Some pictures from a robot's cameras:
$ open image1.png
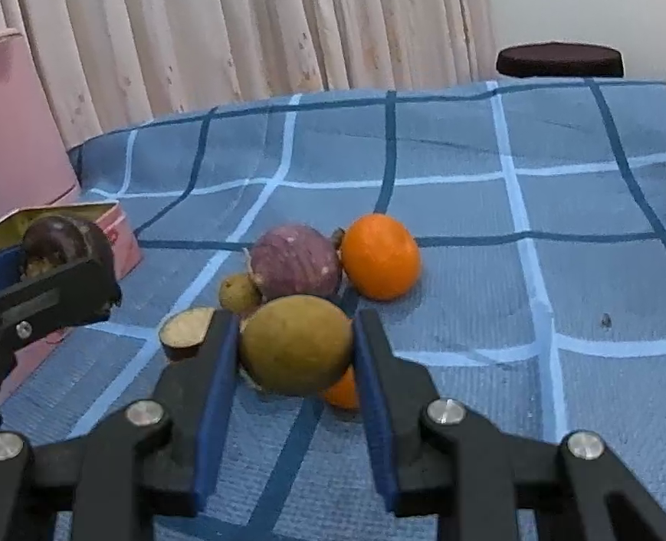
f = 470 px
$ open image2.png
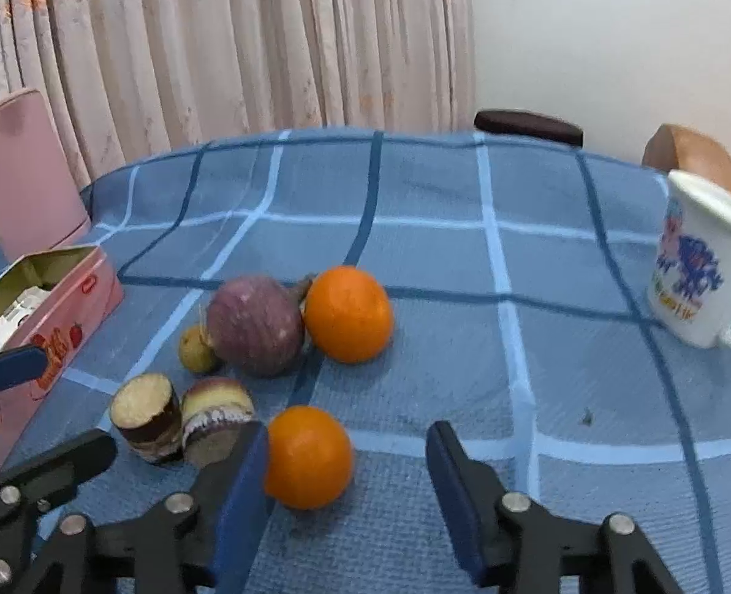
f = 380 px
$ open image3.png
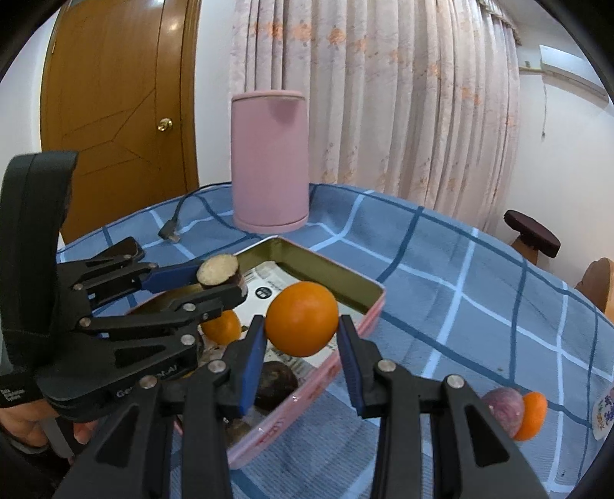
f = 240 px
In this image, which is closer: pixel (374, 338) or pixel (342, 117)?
Pixel (374, 338).
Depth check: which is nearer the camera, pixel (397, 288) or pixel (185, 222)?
Pixel (397, 288).
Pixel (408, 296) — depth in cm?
About 26 cm.
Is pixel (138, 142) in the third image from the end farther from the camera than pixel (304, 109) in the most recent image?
Yes.
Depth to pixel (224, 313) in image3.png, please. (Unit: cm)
About 19 cm.
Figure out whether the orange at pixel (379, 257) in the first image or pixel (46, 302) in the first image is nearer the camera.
Pixel (46, 302) in the first image.
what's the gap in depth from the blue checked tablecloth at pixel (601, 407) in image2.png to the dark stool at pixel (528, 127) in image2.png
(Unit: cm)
About 147 cm.
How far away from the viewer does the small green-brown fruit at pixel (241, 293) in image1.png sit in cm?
About 26 cm.
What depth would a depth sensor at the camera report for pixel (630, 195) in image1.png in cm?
About 31 cm.
